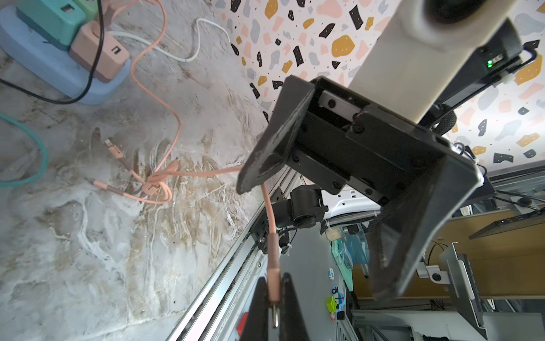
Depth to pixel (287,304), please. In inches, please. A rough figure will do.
3 in.
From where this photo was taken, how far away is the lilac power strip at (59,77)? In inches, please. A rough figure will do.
8 in.
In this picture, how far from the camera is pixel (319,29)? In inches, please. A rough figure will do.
23 in.
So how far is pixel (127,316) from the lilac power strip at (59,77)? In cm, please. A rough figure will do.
26 cm.
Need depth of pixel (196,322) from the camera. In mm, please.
278 mm.
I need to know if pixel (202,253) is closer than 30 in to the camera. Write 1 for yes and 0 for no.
1
